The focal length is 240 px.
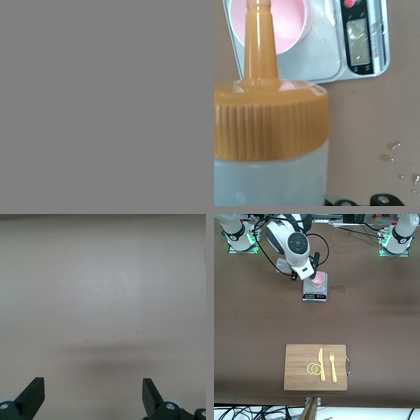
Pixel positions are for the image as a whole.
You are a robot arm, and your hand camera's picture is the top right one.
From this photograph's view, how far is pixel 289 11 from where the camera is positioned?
29.0 cm

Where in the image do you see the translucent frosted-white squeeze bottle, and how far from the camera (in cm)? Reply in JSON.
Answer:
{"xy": [260, 193], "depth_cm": 7.7}

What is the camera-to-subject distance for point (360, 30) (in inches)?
11.82

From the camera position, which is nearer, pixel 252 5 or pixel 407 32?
pixel 252 5

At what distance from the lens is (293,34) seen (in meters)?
0.297

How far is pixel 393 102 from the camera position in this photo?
34.4cm

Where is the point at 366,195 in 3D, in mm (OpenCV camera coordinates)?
(77, 146, 399)

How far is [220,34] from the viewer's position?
0.356m

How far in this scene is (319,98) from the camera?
0.969ft

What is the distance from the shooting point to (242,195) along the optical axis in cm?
7.7

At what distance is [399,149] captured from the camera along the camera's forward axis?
364mm

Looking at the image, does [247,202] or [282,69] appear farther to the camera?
[282,69]

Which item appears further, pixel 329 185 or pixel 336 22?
pixel 329 185

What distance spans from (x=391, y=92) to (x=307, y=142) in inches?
10.88

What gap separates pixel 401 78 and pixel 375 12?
0.094m

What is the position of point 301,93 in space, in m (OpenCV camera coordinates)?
(-0.018, -0.011, 0.263)

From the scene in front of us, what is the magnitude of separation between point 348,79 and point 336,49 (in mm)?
58

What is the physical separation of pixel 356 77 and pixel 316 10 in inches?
3.81
